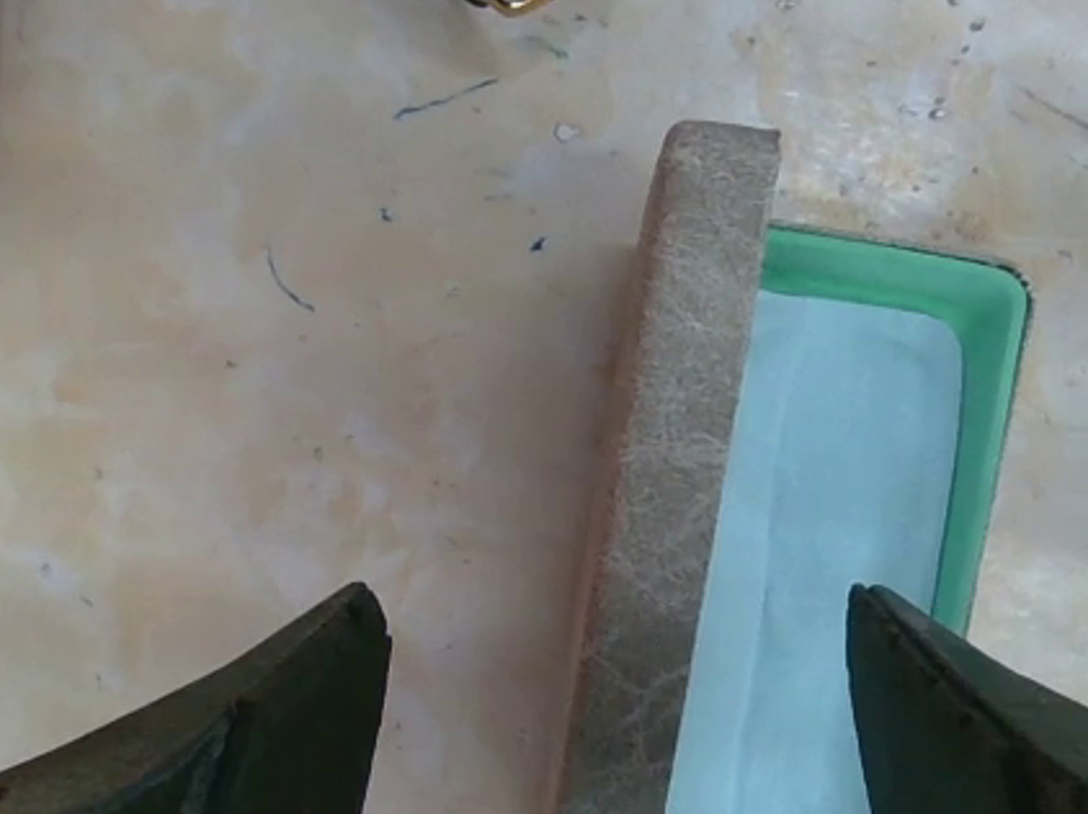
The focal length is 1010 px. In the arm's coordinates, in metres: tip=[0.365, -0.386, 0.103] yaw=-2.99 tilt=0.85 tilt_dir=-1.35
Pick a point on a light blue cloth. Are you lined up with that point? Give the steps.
Light blue cloth: at (846, 418)
Going straight down, the gripper lands at: (617, 615)
Gap right in the picture ≈ 0.043 m
Gap up in the picture ≈ 0.032 m
Picture right, in the arm's axes = (cos(yaw), sin(yaw)) = (cos(-2.99), sin(-2.99)) = (-0.989, -0.151)
Picture up, in the arm's axes = (-sin(yaw), cos(yaw)) = (0.151, -0.989)
Move = gap right × picture right + gap up × picture up = 0.043 × (-0.989, -0.151) + 0.032 × (0.151, -0.989) = (-0.038, -0.038) m
Goal = tip + move = (0.365, -0.386) + (-0.038, -0.038) = (0.327, -0.424) m
Distance to move = √((-0.038)² + (-0.038)²) = 0.054 m
Lined up (within 0.02 m)? 0.054 ≥ 0.02, so no
